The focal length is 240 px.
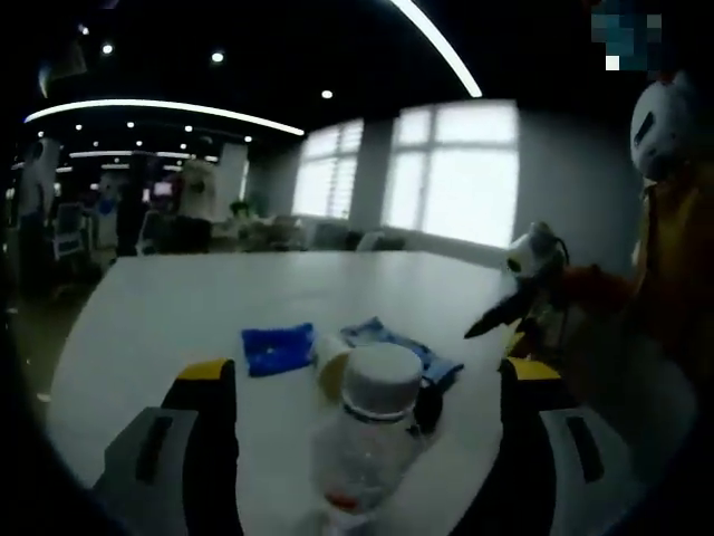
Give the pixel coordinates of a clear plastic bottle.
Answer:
(363,452)

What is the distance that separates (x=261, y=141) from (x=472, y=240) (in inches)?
201.31

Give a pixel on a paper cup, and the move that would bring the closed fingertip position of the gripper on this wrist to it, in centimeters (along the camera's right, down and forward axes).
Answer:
(330, 371), offset (-4.0, 8.0, 13.6)

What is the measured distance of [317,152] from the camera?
4176 mm

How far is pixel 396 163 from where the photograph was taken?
9.911 ft

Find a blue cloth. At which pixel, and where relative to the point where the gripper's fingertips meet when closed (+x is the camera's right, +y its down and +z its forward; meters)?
[278,347], offset (-0.137, 0.085, 0.216)

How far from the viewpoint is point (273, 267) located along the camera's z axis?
0.889 m

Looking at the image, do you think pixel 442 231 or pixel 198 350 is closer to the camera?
pixel 198 350

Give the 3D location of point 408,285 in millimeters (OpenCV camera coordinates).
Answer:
(165, 91, 917)

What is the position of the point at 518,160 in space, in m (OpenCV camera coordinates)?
(1.596, -1.071, 1.957)

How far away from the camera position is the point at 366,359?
3.39 inches

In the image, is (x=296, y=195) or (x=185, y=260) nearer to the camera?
(x=185, y=260)

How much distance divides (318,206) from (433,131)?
7.883 ft

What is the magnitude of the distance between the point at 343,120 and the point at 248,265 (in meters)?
3.790

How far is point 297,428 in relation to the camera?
8.13 inches

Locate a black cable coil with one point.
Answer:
(427,408)

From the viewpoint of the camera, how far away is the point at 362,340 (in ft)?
1.378

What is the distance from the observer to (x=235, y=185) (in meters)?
4.934

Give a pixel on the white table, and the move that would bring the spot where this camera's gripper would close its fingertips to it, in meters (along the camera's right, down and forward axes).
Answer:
(167,313), offset (-0.416, 0.057, 0.235)

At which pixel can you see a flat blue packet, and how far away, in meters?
(442, 370), 0.329 meters

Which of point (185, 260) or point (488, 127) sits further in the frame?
point (488, 127)

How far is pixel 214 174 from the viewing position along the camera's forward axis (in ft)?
6.609

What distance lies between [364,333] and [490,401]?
0.265 m
